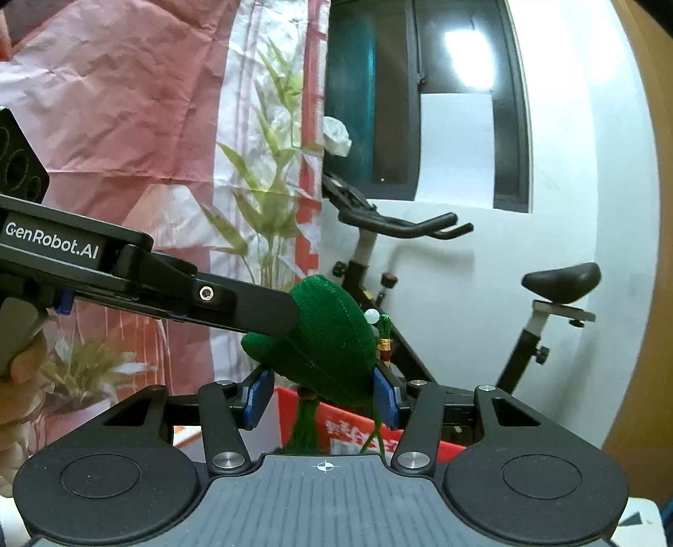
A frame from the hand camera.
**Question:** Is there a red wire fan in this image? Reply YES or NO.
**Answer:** NO

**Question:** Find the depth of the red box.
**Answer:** It's 0.407 metres away.

